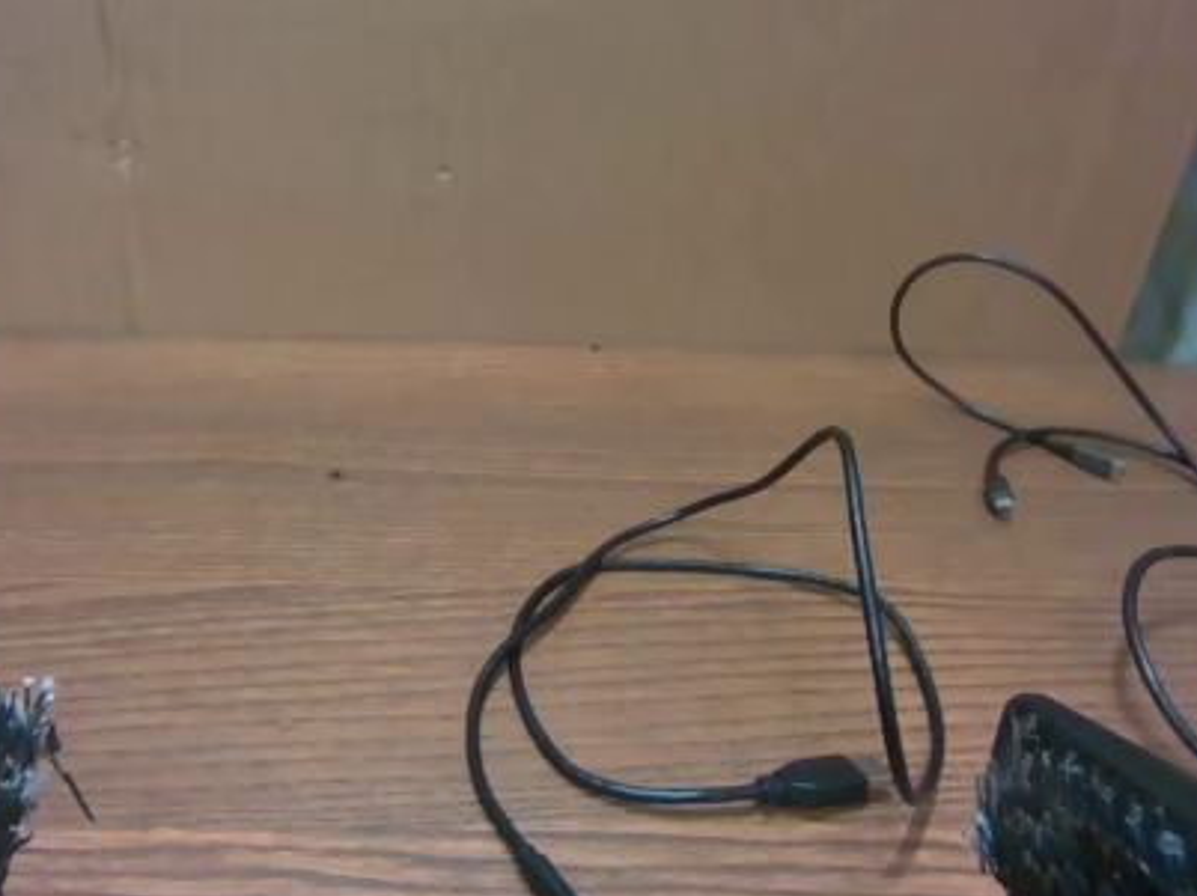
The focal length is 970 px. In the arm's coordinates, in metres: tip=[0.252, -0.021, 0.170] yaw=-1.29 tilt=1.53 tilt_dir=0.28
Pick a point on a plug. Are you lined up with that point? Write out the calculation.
Plug: pixel (817, 781)
Spot straight below the gripper: below the image
Offset right in the image ≈ 0.104 m
Offset up in the image ≈ 0.152 m
Image right, in the arm's axes = (cos(yaw), sin(yaw)) = (cos(-1.29), sin(-1.29)) = (0.277, -0.961)
Image up, in the arm's axes = (-sin(yaw), cos(yaw)) = (0.961, 0.277)
Move = offset right · image right + offset up · image up = 0.104 · (0.277, -0.961) + 0.152 · (0.961, 0.277) = (0.175, -0.058) m
Goal = tip + move = (0.252, -0.021) + (0.175, -0.058) = (0.427, -0.079) m
Length of the move = √(0.175² + (-0.058)²) = 0.184 m
Lined up (within 0.02 m)? 0.184 ≥ 0.02, so no
